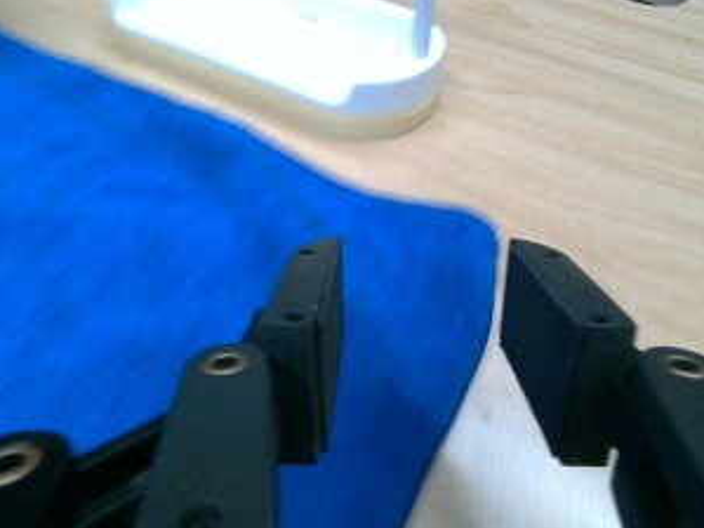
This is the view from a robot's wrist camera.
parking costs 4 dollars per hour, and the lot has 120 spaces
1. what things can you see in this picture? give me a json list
["blue cloth", "black gripper fingers", "white tray-like object with an upright post", "light wooden surface"]
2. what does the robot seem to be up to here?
it looks like the open gripper is lining up to grab the corner of a blue cloth.
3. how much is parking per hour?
parking is 4 dollars per hour.
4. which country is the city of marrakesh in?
marrakesh is in morocco.
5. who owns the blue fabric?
can't tell from the photo
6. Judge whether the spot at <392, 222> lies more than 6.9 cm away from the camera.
Yep
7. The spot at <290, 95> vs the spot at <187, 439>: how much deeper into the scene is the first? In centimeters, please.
14.2 cm farther.
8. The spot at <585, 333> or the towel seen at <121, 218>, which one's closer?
The spot at <585, 333> is closest.
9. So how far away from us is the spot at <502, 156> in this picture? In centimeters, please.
The camera is 19.8 cm from the spot at <502, 156>.
